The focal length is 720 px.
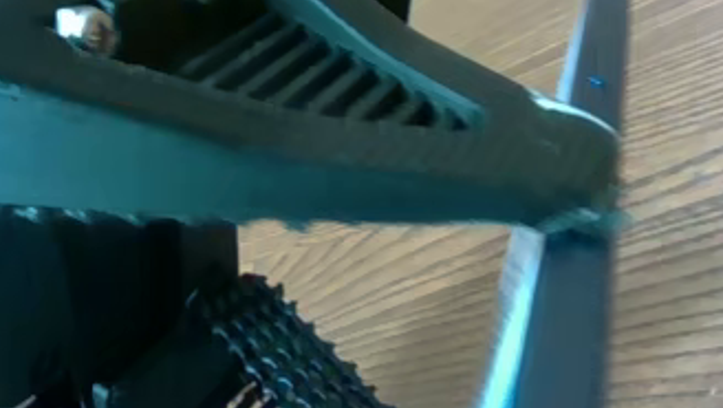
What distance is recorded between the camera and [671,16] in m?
0.344

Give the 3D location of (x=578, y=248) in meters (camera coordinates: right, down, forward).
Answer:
(0.022, 0.005, 0.076)

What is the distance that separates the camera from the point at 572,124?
0.270 ft

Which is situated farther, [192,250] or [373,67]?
[192,250]

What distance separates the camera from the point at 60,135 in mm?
76

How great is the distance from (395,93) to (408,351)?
0.277 m

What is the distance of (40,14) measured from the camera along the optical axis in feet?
0.266

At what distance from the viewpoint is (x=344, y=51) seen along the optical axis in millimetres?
97

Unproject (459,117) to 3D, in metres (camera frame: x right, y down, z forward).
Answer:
(0.011, -0.010, 0.086)

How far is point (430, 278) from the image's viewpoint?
14.56 inches

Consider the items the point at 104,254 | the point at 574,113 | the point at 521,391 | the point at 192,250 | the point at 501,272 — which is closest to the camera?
the point at 521,391

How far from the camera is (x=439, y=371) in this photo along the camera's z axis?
331mm

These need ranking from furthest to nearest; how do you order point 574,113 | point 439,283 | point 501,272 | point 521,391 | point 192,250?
point 439,283 > point 501,272 > point 192,250 > point 574,113 > point 521,391

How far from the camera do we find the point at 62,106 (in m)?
0.075

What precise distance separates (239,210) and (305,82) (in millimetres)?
21

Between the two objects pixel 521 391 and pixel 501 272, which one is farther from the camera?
pixel 501 272

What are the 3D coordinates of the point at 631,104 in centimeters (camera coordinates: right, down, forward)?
(12.0, -4.4, 33.2)

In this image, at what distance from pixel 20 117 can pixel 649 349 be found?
9.40 inches

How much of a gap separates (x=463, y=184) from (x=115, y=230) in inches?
3.13

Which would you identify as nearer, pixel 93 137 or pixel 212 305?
pixel 93 137

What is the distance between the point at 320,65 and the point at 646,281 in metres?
0.219

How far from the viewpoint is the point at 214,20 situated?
0.100 metres
